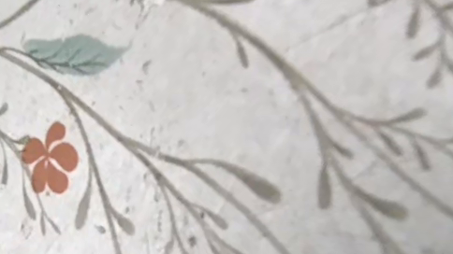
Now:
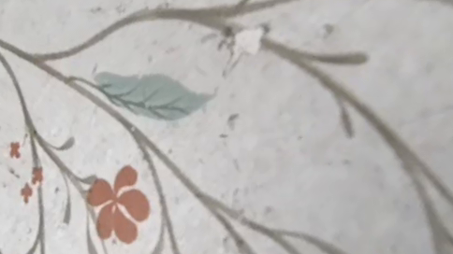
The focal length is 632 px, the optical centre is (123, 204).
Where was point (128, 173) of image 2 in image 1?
[57, 128]
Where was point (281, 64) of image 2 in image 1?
[184, 11]
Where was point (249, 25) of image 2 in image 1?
out of view
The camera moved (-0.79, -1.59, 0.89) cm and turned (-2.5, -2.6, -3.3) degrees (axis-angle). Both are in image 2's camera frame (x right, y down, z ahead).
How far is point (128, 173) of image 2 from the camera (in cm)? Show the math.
In image 1: (57, 128)
Lens distortion: small
Corrected for the turn = (57, 128) rotated by (2.5, 2.6, 3.3) degrees = (91, 97)
Parallax in y = 97 − 173 = -76 px
Pixels from centre = 97 − 204 = -107 px
Depth = (focal length × move down − pixels from centre × move ahead) ÷ parallax = (632 × (-1.59) − (-107) × 0.89) ÷ (-76) = (-1004.88 − (-95.23)) ÷ (-76) = -909.65 ÷ (-76) = 12.0 cm
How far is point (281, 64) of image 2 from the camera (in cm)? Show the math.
In image 1: (184, 11)
Lens distortion: small, but non-square pixels can throw off triangulation
Depth ≈ 10.8 cm
